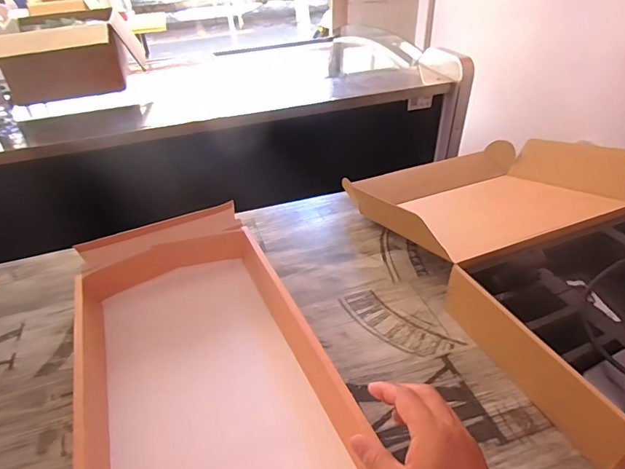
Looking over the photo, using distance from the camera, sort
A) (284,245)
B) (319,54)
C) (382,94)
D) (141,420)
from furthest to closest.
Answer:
(319,54)
(382,94)
(284,245)
(141,420)

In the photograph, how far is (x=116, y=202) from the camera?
117.8cm

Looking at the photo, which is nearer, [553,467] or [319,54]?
[553,467]

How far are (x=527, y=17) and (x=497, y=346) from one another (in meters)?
1.550

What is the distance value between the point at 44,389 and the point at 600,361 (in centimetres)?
66.8

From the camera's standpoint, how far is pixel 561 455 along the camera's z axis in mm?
448

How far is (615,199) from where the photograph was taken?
0.705 meters

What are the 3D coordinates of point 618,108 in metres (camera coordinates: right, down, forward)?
(0.991, -0.408, 1.396)

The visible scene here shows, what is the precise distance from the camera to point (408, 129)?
1295 millimetres

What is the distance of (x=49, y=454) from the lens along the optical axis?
0.456m

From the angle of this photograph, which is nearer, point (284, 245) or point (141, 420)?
point (141, 420)

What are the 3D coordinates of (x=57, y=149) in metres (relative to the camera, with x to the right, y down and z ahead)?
(-0.672, -0.223, 1.063)

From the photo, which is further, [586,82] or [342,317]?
[586,82]

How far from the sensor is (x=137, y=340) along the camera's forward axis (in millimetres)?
581

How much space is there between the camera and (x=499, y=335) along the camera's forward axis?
1.705 ft

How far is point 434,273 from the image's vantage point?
0.682m

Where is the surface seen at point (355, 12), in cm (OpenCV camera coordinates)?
(22.1, -116.1, 218.1)

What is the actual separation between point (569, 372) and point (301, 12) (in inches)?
101.77

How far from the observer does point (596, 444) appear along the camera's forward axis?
429mm

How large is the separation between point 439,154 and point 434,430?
1.160 m

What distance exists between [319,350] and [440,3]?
2.052m

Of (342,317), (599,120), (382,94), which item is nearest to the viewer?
(342,317)

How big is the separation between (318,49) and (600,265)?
6.342ft
